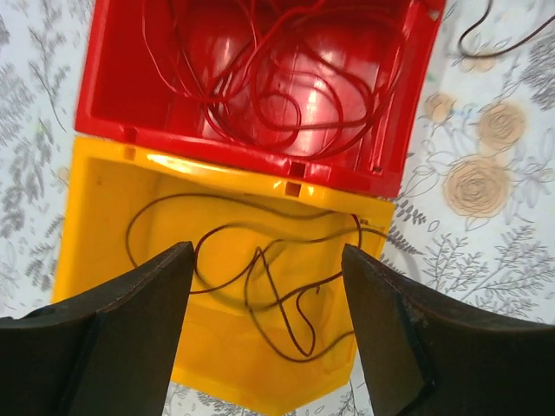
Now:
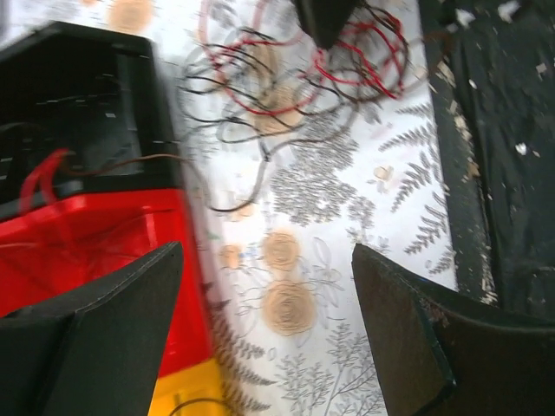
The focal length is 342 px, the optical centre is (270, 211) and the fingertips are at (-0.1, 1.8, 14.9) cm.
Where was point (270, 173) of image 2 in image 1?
[541, 32]
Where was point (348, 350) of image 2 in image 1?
[518, 253]
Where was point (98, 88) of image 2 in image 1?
out of view
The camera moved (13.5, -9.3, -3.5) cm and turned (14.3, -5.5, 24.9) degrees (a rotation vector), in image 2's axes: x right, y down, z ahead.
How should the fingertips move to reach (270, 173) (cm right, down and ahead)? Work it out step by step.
In image 1: (541, 32)
Lens distortion: small
Without the rotation = (541, 32) rotated by (-14.3, 5.5, -24.9) degrees = (477, 26)
Shift in x = 477 − 270 = 207 px
Pixels from centre = 477 − 270 = 207 px
Depth = (focal length × move right − pixels from centre × move ahead) ÷ shift = (342 × 13.5 − 207 × (-3.5)) ÷ 207 = (4617 − (-724.5)) ÷ 207 = 5341.5 ÷ 207 = 25.8 cm
Right of the camera = (x − centre x) × depth ÷ focal length = (270 − 270) × 25.8 ÷ 342 = 0.0 cm
Down from the camera = (y − centre y) × depth ÷ focal length = (173 − 211) × 25.8 ÷ 342 = -2.9 cm
From the fingertips = (right, down, depth) − fingertips = (0.0, -2.9, 25.8) − (-0.1, 1.8, 14.9) = (0.1, -4.7, 10.9) cm
Is that point where the fingertips would close? no
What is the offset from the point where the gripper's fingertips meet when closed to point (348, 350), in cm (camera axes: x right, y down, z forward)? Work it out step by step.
In image 1: (518, 253)
Lens distortion: small
Without the rotation = (518, 253) rotated by (-14.3, 5.5, -24.9) degrees = (591, 217)
Shift in x = 591 − 348 = 243 px
Pixels from centre = 591 − 270 = 321 px
Depth = (focal length × move right − pixels from centre × move ahead) ÷ shift = (342 × 13.5 − 321 × (-3.5)) ÷ 243 = (4617 − (-1123.5)) ÷ 243 = 5740.5 ÷ 243 = 23.6 cm
Right of the camera = (x − centre x) × depth ÷ focal length = (348 − 270) × 23.6 ÷ 342 = 5.4 cm
Down from the camera = (y − centre y) × depth ÷ focal length = (350 − 211) × 23.6 ÷ 342 = 9.6 cm
From the fingertips = (right, down, depth) − fingertips = (5.4, 9.6, 23.6) − (-0.1, 1.8, 14.9) = (5.5, 7.8, 8.7) cm
Is that point where the fingertips would close? no
